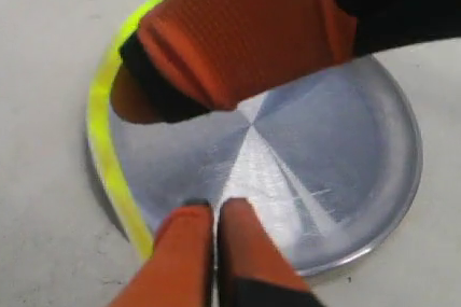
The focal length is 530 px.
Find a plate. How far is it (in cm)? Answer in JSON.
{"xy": [355, 163], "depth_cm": 42.1}
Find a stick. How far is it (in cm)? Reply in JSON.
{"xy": [93, 115], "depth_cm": 42.0}
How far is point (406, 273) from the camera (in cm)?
37.0
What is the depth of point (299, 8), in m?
0.162
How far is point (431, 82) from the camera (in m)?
0.485
